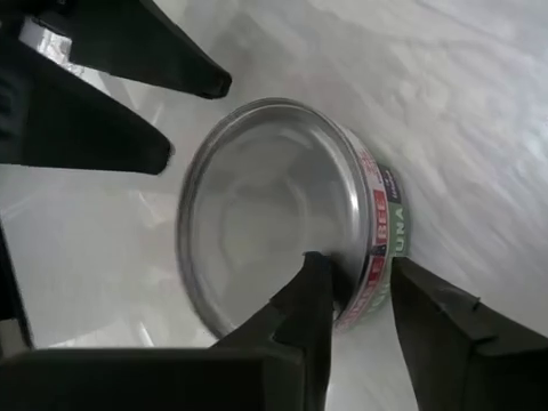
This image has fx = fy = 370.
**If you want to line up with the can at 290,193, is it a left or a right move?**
Hmm, left.

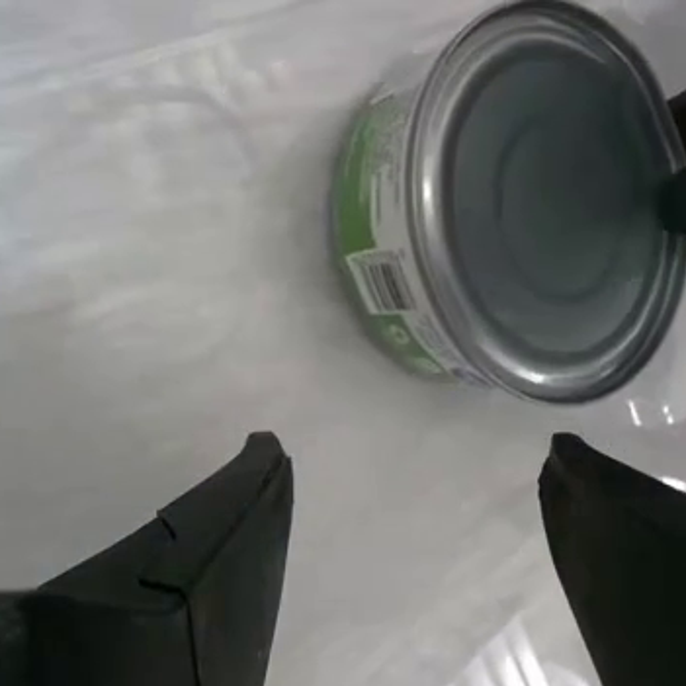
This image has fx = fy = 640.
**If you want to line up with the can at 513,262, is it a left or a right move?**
Hmm, right.

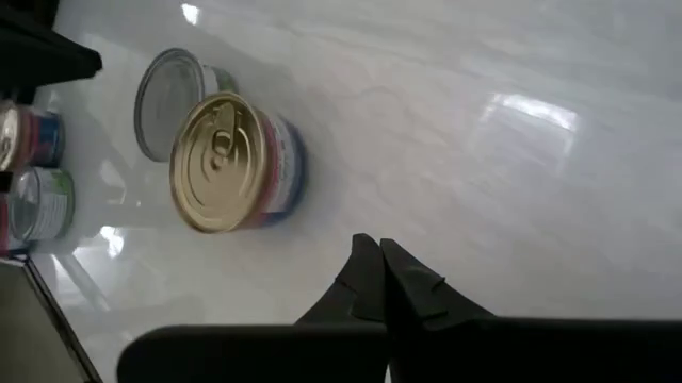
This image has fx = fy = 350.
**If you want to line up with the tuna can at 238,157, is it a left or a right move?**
Hmm, left.

